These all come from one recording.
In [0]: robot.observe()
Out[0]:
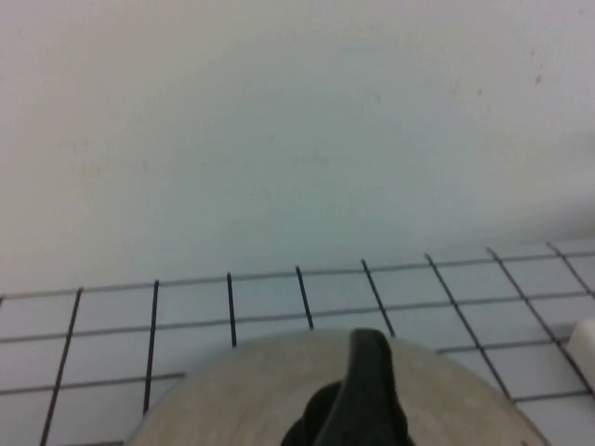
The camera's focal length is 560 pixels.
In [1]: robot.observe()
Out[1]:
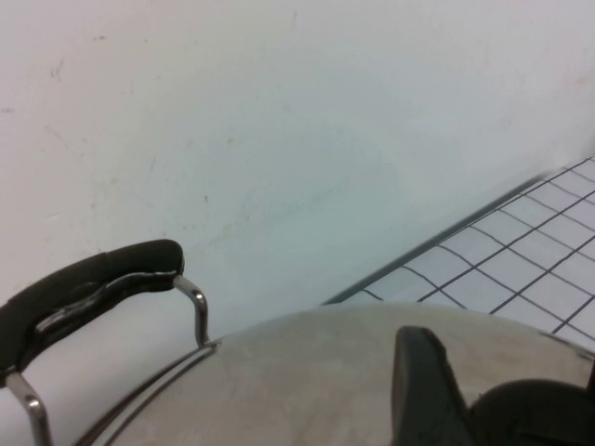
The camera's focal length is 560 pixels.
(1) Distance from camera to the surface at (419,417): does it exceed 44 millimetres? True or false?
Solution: true
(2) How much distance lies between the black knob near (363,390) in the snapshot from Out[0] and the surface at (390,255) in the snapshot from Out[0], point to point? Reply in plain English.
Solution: distance from the black knob near (363,390) in the snapshot from Out[0] to the surface at (390,255) in the snapshot from Out[0] is roughly 346 millimetres
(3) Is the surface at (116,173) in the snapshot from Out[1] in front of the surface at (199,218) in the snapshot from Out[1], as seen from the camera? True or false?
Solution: true
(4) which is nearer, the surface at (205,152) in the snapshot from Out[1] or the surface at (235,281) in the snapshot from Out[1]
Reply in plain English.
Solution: From the camera's viewpoint, the closer of the surface at (205,152) in the snapshot from Out[1] and the surface at (235,281) in the snapshot from Out[1] is the surface at (205,152) in the snapshot from Out[1].
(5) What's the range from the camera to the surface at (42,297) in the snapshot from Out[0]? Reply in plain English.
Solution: Along the camera's viewing axis, the surface at (42,297) in the snapshot from Out[0] is 368 millimetres out.
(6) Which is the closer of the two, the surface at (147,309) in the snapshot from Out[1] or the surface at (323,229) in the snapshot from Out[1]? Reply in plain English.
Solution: The surface at (147,309) in the snapshot from Out[1] and the surface at (323,229) in the snapshot from Out[1] differ in depth, and the closer of them is the surface at (147,309) in the snapshot from Out[1].
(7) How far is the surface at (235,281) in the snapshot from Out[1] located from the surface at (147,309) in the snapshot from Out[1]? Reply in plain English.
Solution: The Euclidean distance from the surface at (235,281) in the snapshot from Out[1] to the surface at (147,309) in the snapshot from Out[1] measures 61 millimetres.
